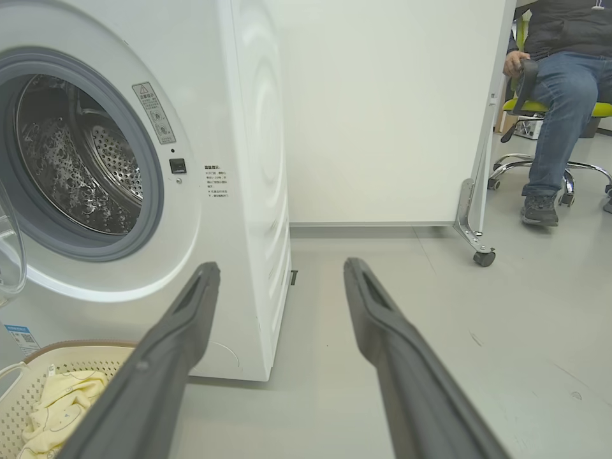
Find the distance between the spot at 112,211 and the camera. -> roughly 59.6 cm
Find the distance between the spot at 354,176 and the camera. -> roughly 106.3 cm
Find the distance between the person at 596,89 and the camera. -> roughly 117.1 cm
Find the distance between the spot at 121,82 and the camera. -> roughly 38.8 cm
